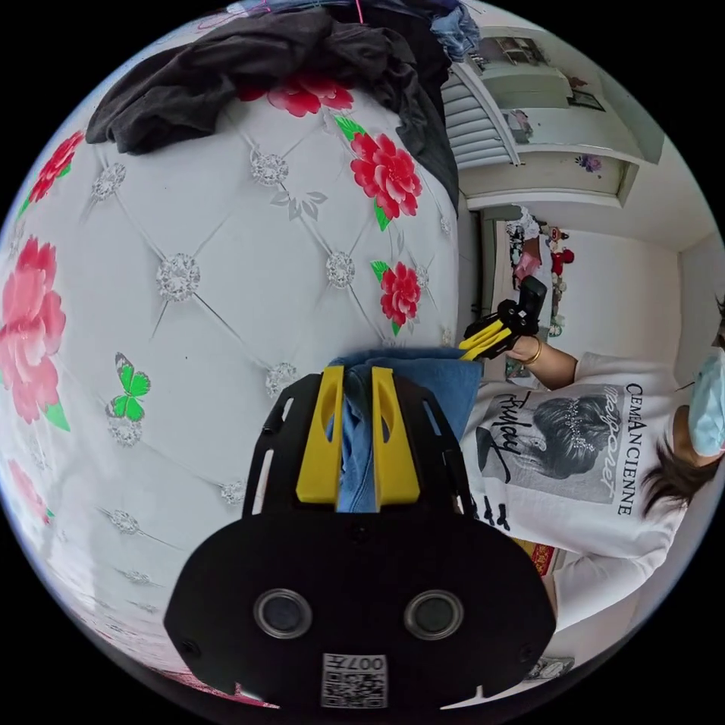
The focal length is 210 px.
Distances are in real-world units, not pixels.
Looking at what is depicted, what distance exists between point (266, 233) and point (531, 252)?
2.91 metres

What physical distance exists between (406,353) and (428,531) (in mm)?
254

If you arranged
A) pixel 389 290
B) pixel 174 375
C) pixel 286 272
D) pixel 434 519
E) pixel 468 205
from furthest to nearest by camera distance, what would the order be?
pixel 468 205 > pixel 389 290 > pixel 286 272 > pixel 174 375 > pixel 434 519

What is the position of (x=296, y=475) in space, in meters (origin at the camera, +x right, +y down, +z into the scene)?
(-0.022, 0.038, 0.065)

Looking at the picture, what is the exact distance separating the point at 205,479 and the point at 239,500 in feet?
0.15

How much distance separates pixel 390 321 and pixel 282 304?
141mm

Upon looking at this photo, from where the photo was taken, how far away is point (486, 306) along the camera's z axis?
224.0cm

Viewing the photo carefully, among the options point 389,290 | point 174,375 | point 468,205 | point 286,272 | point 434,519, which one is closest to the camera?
point 434,519

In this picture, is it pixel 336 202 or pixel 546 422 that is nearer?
pixel 336 202

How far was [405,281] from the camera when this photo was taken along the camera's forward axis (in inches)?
10.85

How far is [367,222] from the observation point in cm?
21.7

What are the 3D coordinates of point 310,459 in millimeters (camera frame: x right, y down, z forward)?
(-19, 35, 70)

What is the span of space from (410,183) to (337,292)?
223 mm

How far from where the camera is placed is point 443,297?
1.110 feet

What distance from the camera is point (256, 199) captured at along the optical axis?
0.14 m

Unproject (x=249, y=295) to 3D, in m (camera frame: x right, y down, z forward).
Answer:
(-0.092, -0.055, 0.155)

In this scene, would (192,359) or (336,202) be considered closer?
(192,359)

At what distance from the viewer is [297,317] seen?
0.19 meters

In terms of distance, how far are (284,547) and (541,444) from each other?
1.439 feet

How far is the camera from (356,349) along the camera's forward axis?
9.40 inches

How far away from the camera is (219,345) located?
0.15 m

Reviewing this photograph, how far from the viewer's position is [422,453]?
74 millimetres

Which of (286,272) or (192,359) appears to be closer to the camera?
(192,359)
